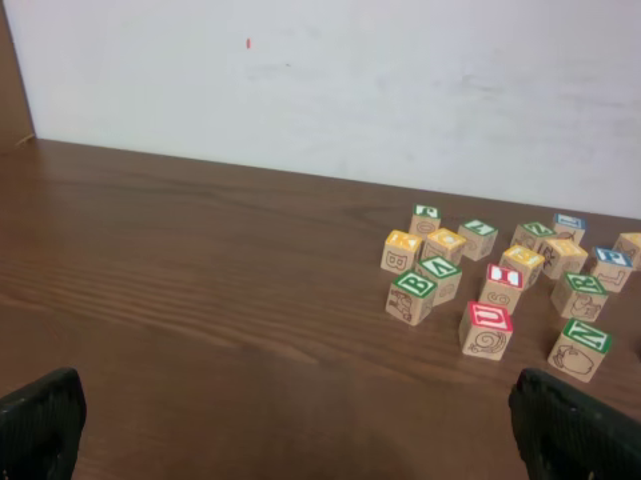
From where the picture was taken, the point at (524, 355) is about 35.2 centimeters away.
Measured from the camera, the point at (597, 256) is 43.6 centimeters away.
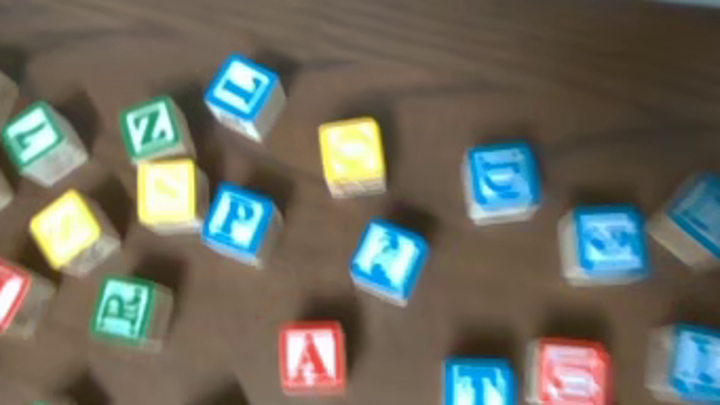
From where the picture was taken, the point at (623, 228) is about 32.9 centimeters away.
Measured from the camera, the point at (172, 321) is 36.2 centimeters away.
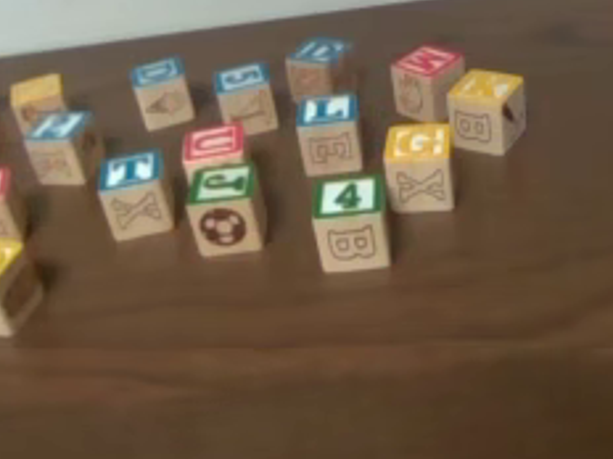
From where the picture was taken, the point at (67, 404) is about 34.6 centimeters away.
Measured from the camera, the point at (611, 151) is 41.7 centimeters away.
